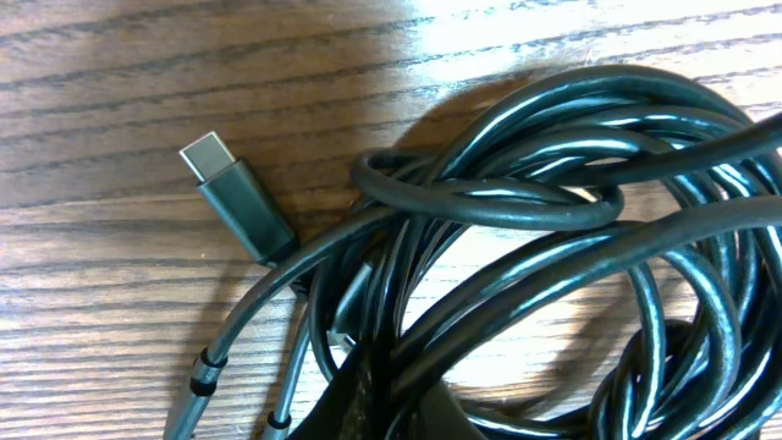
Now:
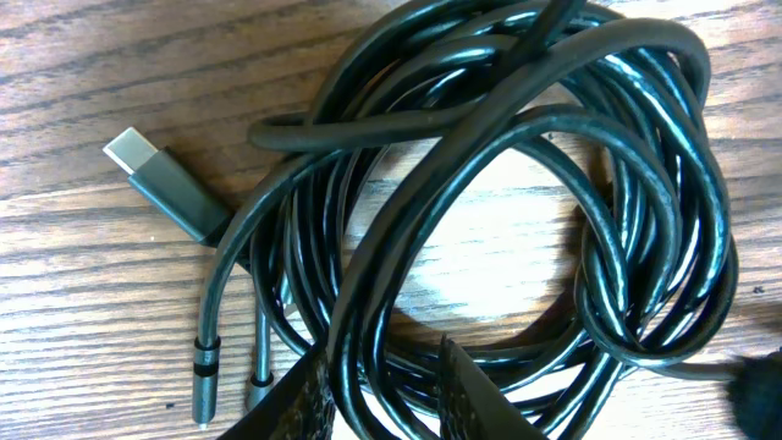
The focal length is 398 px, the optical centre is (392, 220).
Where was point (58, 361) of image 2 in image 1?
[73, 384]
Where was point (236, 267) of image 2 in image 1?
[286, 290]
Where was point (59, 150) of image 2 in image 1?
[117, 156]
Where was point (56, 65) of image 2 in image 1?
[132, 65]
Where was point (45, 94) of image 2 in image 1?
[114, 95]
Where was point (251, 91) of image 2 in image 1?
[335, 107]
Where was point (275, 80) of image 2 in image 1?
[362, 97]
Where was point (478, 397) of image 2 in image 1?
on the gripper
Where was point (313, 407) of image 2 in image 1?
on the gripper
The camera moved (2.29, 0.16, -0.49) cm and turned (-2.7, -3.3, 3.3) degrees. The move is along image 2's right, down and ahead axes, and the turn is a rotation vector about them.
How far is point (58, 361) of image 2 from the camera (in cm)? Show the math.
In image 1: (73, 384)
Lens distortion: small
Corrected for the turn = (73, 384) rotated by (2.7, 3.3, -3.3) degrees = (123, 372)
Shift in x = 123 - 58 = 65 px
Pixels from centre = 123 - 392 = -269 px
Depth = (focal length × move right - pixels from centre × move ahead) / shift = (398 × 2.29 - (-269) × (-0.49)) / 65 = (911.42 - 131.81) / 65 = 779.61 / 65 = 12.0 cm
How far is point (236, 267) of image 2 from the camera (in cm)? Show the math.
In image 1: (286, 290)
Lens distortion: small
Corrected for the turn = (286, 290) rotated by (2.7, 3.3, -3.3) degrees = (314, 275)
Shift in x = 314 - 236 = 78 px
Pixels from centre = 314 - 392 = -78 px
Depth = (focal length × move right - pixels from centre × move ahead) / shift = (398 × 2.29 - (-78) × (-0.49)) / 78 = (911.42 - 38.22) / 78 = 873.2 / 78 = 11.2 cm
